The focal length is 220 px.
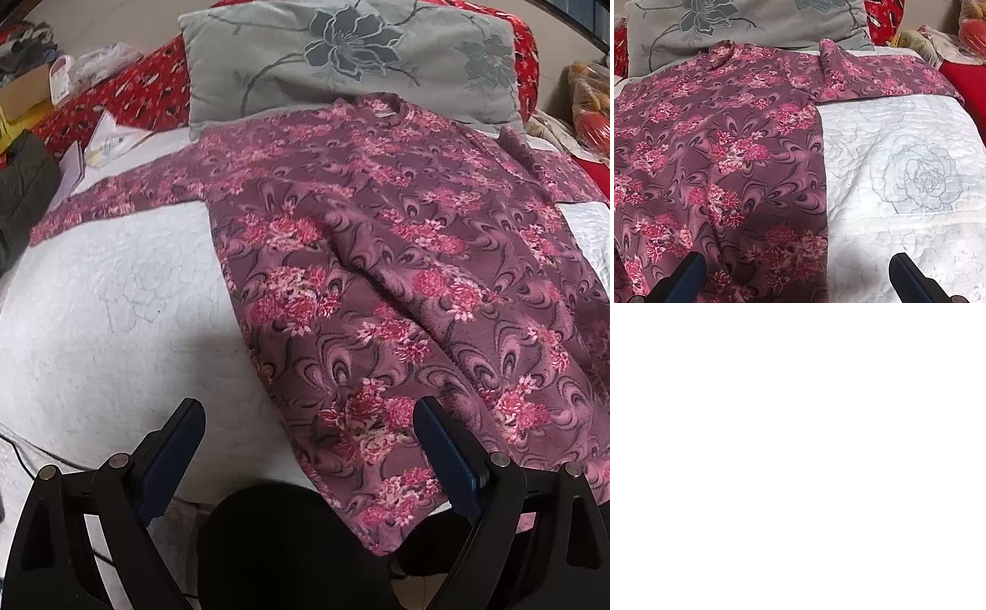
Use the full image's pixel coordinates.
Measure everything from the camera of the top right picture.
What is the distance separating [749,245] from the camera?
0.636 feet

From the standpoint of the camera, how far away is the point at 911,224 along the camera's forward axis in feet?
0.646

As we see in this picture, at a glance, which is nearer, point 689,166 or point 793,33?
point 689,166

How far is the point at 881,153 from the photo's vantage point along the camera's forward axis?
256mm

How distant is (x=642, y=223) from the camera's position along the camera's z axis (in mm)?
180

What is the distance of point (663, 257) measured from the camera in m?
0.162

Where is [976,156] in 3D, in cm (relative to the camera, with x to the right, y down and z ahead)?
(25.5, -0.5, 25.3)

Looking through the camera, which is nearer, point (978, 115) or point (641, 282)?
point (641, 282)

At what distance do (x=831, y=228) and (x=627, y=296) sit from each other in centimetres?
23.6

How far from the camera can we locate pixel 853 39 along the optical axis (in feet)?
1.561

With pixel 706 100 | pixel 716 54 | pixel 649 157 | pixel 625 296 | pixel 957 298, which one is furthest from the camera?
pixel 716 54

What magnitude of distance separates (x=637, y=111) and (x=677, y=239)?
313 millimetres

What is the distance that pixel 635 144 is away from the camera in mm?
282

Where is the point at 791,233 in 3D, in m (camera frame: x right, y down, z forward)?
(-0.008, 0.075, 0.197)

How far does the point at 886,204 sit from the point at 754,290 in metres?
0.153

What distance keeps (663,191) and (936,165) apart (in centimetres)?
32.9

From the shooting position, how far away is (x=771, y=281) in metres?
0.176

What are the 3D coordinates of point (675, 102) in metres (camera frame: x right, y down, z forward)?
(-0.223, -0.096, 0.359)

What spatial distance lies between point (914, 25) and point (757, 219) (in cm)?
94.7

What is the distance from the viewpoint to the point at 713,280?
0.159 meters

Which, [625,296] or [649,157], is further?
[649,157]

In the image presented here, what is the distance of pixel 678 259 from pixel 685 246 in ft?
0.054

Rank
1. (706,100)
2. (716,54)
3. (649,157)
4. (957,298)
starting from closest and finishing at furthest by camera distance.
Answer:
(957,298), (649,157), (706,100), (716,54)
